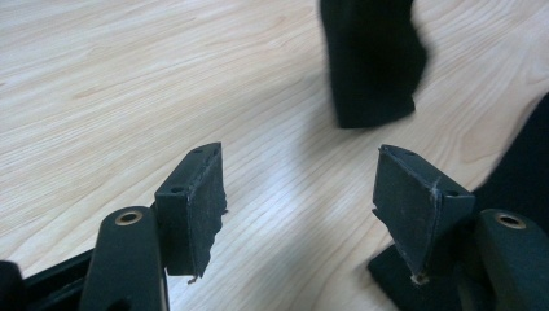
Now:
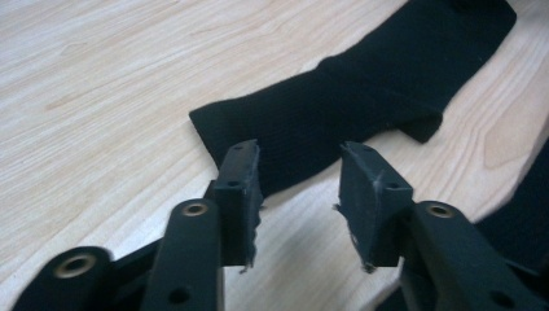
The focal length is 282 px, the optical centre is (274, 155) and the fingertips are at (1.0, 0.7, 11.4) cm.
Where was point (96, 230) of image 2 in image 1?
[118, 197]
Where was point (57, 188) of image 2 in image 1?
[82, 162]
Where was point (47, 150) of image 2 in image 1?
[74, 131]
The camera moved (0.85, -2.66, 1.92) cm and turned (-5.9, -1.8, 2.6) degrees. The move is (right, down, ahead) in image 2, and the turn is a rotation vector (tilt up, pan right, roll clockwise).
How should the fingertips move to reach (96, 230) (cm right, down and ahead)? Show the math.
Match in image 1: (118, 197)
Lens distortion: small
Without the rotation = (118, 197) rotated by (5.9, 1.8, -2.6) degrees = (132, 174)
Shift in y = 174 - 230 = -56 px
Pixels from centre = 174 - 155 = 19 px
Depth = (focal length * move down - pixels from centre * move ahead) / shift = (282 * (-2.66) - 19 * 1.92) / (-56) = (-750.12 - 36.48) / (-56) = -786.6 / (-56) = 14.0 cm
Right of the camera = (x - centre x) * depth / focal length = (96 - 274) * 14.0 / 282 = -8.8 cm
Down from the camera = (y - centre y) * depth / focal length = (230 - 155) * 14.0 / 282 = 3.7 cm
Offset = (right, down, depth) - fingertips = (-8.8, 3.7, 14.0) - (1.0, 0.7, 11.4) = (-9.8, 3.0, 2.6) cm
If I closed now, would that point be between the fingertips? no
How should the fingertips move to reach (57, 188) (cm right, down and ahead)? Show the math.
Match in image 1: (82, 162)
Lens distortion: small
Without the rotation = (82, 162) rotated by (5.9, 1.8, -2.6) degrees = (94, 141)
Shift in y = 141 - 188 = -47 px
Pixels from centre = 141 - 155 = -14 px
Depth = (focal length * move down - pixels from centre * move ahead) / shift = (282 * (-2.66) - (-14) * 1.92) / (-47) = (-750.12 - (-26.88)) / (-47) = -723.24 / (-47) = 15.4 cm
Right of the camera = (x - centre x) * depth / focal length = (57 - 274) * 15.4 / 282 = -11.9 cm
Down from the camera = (y - centre y) * depth / focal length = (188 - 155) * 15.4 / 282 = 1.8 cm
Offset = (right, down, depth) - fingertips = (-11.9, 1.8, 15.4) - (1.0, 0.7, 11.4) = (-12.9, 1.1, 4.0) cm
If I closed now, would that point be between the fingertips? no
